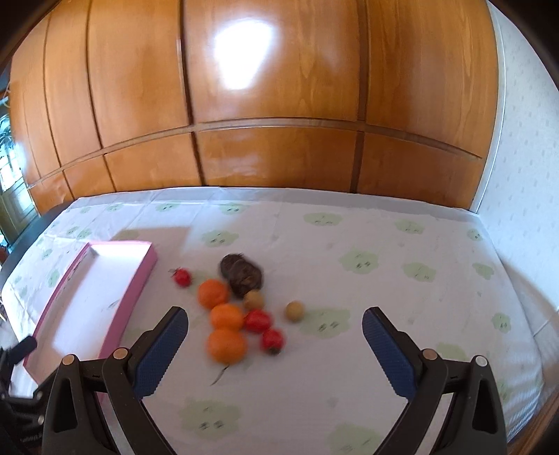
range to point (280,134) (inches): 16.8
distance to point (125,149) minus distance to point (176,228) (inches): 3.6
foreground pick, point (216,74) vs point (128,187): point (216,74)
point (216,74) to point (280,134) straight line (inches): 8.0
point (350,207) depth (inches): 16.7
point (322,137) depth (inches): 16.4
